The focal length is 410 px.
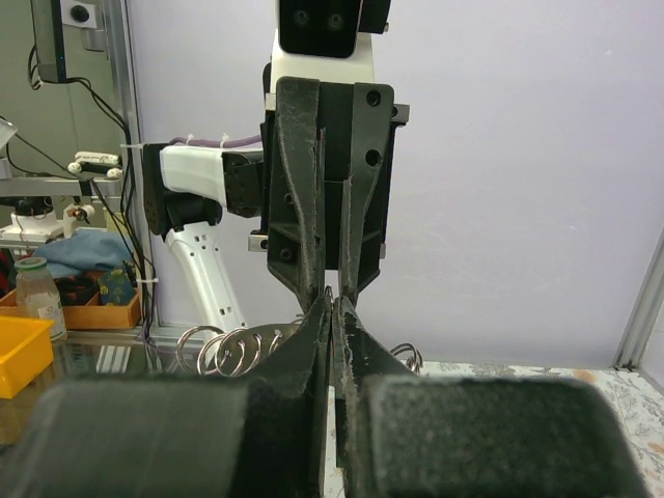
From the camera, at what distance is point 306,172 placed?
18.8 cm

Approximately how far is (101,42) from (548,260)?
2.945 ft

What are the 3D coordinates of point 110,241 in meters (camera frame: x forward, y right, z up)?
(0.981, -0.548, 0.030)

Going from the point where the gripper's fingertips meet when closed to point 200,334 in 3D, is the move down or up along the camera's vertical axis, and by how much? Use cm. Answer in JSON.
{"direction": "down", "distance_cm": 14.7}

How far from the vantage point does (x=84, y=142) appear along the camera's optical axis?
6.824 feet

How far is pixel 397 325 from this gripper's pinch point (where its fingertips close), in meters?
0.74

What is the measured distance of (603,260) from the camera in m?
0.80

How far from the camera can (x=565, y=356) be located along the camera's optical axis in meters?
0.89

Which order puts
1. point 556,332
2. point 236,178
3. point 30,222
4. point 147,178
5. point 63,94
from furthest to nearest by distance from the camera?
point 63,94
point 30,222
point 556,332
point 147,178
point 236,178

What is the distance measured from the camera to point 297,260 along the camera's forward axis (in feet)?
0.70

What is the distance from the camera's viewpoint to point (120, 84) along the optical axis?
67.5cm

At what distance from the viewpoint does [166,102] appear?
0.70 meters

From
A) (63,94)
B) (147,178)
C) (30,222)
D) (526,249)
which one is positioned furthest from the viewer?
(63,94)

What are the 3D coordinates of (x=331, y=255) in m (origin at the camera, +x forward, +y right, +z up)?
(0.221, -0.002, -0.001)

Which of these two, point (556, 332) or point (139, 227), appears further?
point (556, 332)

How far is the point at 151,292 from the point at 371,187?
741 millimetres

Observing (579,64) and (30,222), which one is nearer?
(579,64)

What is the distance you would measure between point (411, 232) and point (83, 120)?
6.580 ft

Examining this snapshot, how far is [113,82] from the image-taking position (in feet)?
2.22

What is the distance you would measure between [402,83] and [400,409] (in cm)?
73.4

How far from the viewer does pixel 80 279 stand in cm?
87.2

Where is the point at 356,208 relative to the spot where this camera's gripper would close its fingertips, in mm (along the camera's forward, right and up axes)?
(32, 10, 39)

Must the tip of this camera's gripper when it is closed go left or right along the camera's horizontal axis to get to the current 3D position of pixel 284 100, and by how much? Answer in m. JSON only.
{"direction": "left", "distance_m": 0.024}

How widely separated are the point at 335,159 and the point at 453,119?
0.58m

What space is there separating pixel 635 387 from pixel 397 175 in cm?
61.0

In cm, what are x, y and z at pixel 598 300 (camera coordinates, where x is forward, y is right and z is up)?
(83.5, 54.5, -9.7)

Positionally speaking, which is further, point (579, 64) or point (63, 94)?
point (63, 94)
